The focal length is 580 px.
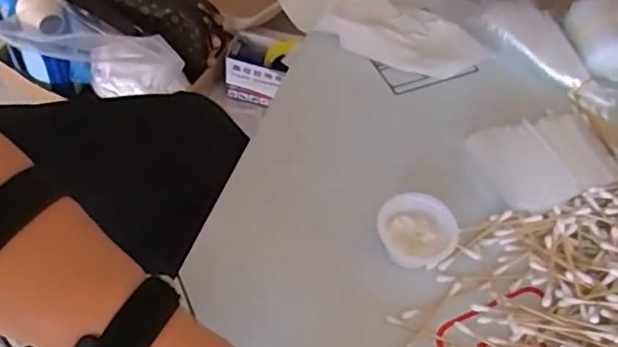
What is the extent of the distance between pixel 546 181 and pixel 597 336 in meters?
0.12

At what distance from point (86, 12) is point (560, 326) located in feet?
2.79

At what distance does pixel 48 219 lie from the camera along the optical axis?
28.1 cm

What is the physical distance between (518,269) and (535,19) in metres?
0.25

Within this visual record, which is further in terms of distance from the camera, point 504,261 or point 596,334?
point 504,261

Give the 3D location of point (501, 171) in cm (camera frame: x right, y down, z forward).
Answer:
(14.8, -0.1, 44.7)

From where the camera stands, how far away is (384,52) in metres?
0.52

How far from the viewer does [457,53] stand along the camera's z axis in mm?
522

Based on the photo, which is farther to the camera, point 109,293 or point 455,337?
point 455,337

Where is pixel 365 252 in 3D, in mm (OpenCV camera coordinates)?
(44, 62, 460)

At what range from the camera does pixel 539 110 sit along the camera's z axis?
1.599 feet

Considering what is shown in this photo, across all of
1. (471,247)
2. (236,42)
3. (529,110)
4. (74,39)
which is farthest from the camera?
(236,42)

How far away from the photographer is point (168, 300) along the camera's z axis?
0.30 m

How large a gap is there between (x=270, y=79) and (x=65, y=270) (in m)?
0.76

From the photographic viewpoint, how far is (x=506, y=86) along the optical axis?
0.51 m

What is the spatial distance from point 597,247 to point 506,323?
3.84 inches

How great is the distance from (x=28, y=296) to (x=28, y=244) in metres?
0.03

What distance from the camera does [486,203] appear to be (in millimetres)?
441

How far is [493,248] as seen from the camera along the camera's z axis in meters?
0.42

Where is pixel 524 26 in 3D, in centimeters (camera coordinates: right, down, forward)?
(19.7, -13.4, 53.4)

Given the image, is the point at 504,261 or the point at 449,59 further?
the point at 449,59

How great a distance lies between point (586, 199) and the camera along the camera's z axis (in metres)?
0.44

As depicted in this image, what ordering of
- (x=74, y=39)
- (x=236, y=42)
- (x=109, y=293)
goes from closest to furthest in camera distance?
(x=109, y=293) → (x=74, y=39) → (x=236, y=42)
